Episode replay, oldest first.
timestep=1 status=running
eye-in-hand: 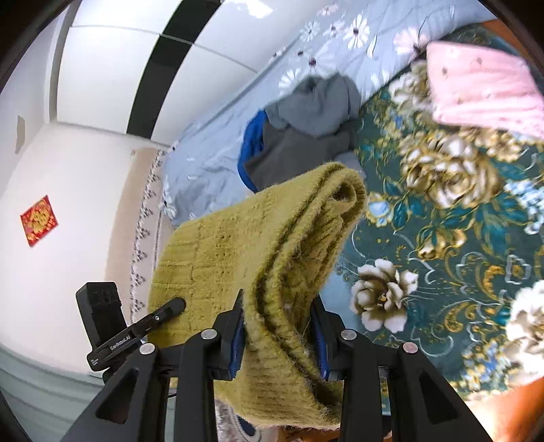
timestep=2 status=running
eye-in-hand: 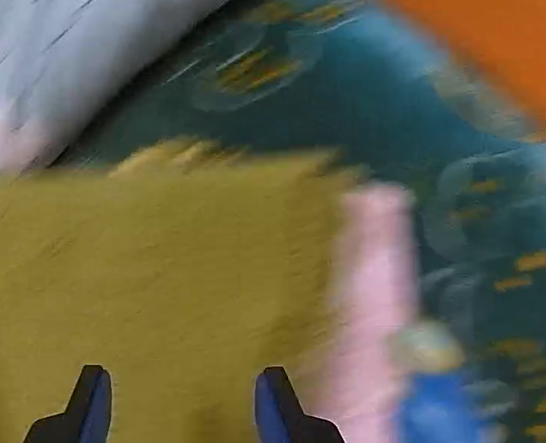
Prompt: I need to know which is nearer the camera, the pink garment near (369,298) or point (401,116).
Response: the pink garment near (369,298)

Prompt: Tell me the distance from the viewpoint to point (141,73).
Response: 0.376 m

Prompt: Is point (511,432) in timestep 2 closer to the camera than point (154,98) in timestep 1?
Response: yep

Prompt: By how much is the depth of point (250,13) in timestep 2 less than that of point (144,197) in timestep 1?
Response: 0.906 m

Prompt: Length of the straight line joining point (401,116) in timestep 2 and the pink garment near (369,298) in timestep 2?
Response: 0.137 m

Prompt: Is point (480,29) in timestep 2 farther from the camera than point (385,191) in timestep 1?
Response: nope

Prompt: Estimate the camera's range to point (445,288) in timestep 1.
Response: 0.283 m

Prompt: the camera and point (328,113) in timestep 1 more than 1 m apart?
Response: nope

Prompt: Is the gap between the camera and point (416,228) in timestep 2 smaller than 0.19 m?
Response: nope

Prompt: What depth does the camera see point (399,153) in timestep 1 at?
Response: 0.397 m

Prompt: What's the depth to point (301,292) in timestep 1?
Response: 0.099 m

